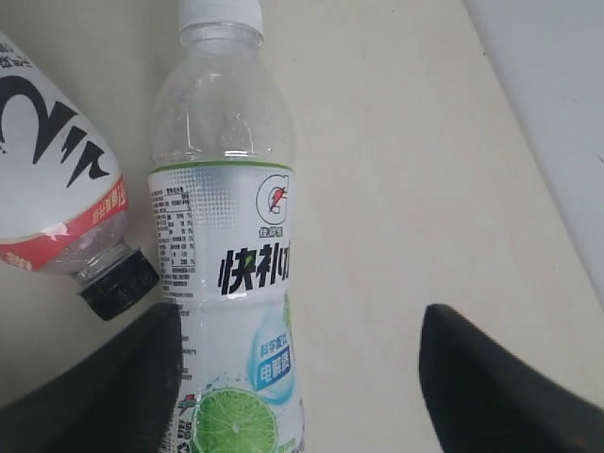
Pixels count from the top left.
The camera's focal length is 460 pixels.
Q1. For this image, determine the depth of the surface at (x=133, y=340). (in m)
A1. Close to 0.094 meters.

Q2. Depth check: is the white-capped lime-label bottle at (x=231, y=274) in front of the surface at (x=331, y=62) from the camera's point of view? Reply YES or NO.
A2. YES

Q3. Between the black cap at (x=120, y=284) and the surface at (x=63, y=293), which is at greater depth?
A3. The surface at (x=63, y=293), it's more distant.

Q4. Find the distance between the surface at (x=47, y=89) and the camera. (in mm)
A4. Its depth is about 194 millimeters.

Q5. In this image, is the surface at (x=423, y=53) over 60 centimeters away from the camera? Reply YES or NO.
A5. NO

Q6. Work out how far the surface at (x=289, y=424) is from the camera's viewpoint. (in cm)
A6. Maybe 19.8 centimeters.

